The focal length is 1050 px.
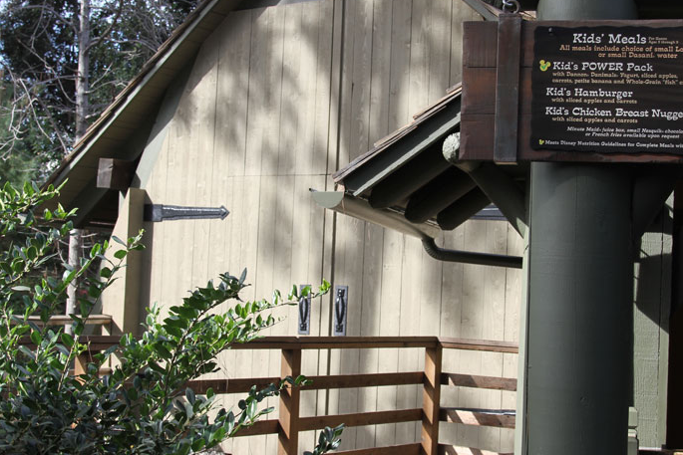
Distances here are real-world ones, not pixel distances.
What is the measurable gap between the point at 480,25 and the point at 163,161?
21.5 feet

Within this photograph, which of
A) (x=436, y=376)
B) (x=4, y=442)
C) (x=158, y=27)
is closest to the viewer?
(x=4, y=442)

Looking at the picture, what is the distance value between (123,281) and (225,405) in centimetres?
162

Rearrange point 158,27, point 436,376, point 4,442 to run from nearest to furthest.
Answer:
point 4,442
point 436,376
point 158,27

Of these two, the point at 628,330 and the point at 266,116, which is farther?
the point at 266,116

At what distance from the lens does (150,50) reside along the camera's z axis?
20695mm

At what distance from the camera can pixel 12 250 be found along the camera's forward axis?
347cm

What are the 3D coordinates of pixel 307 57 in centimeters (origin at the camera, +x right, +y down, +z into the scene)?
(-29, -144, 885)

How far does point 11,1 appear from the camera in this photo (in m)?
23.3

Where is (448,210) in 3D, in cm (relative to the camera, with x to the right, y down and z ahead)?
(67, -11, 658)

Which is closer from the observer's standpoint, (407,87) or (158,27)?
(407,87)

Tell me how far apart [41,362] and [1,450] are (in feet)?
1.09

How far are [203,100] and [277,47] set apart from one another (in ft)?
3.12

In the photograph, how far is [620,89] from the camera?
11.6 ft

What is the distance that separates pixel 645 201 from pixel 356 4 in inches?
210

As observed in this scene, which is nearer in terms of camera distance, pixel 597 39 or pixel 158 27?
pixel 597 39

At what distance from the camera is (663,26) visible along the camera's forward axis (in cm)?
354

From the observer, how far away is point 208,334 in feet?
11.4

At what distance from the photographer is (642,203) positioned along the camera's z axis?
3.67m

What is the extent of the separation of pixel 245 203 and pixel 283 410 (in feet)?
10.4

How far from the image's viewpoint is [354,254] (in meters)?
8.41

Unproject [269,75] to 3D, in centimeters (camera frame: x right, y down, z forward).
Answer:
(-62, -132, 908)

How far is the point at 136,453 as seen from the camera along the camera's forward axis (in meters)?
3.25
